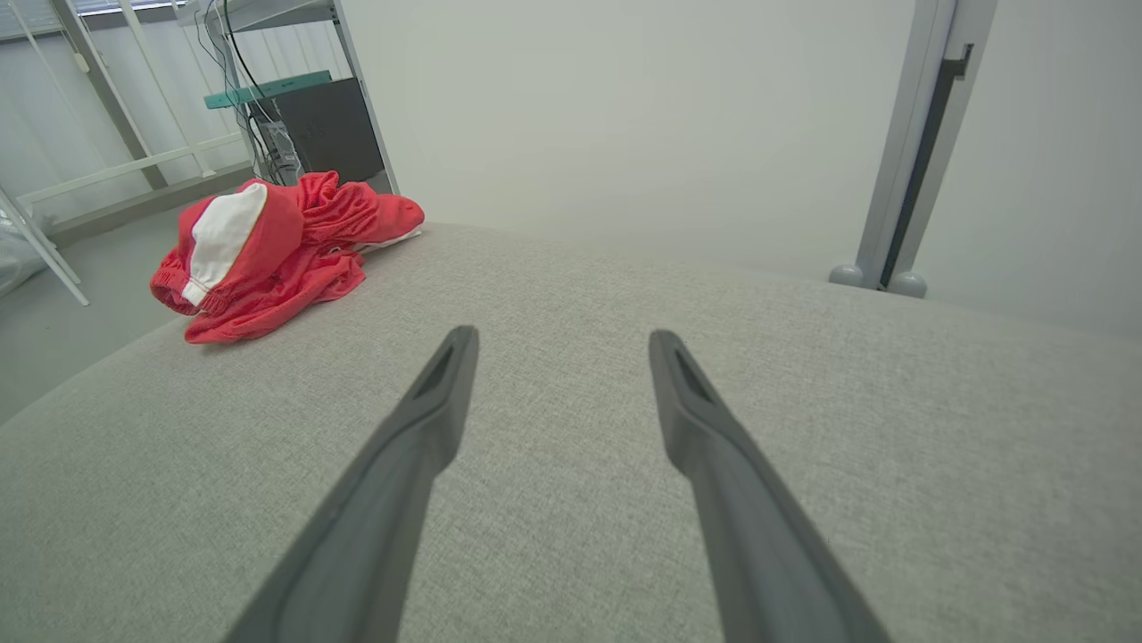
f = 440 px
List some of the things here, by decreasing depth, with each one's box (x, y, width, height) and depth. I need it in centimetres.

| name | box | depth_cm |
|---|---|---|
| black box | [258, 78, 127, 105] | 191.7 |
| white partition panel | [340, 0, 574, 280] | 56.0 |
| red cloth | [151, 171, 273, 173] | 33.2 |

